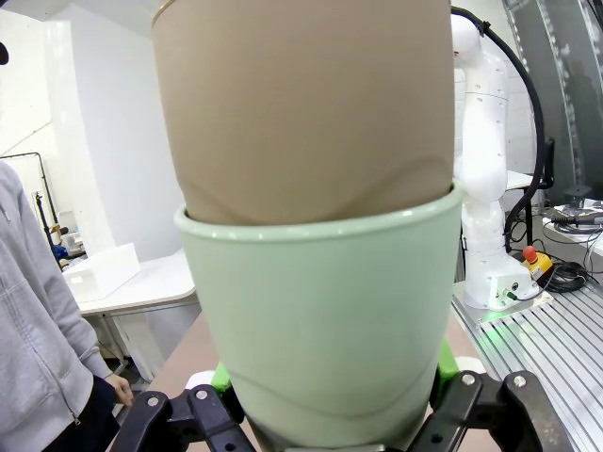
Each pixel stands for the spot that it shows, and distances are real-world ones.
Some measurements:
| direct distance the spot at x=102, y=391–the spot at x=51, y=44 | 2.2 m |
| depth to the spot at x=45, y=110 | 2.9 m |
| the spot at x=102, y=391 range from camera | 0.6 m |
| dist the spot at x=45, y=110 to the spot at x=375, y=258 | 4.3 m |
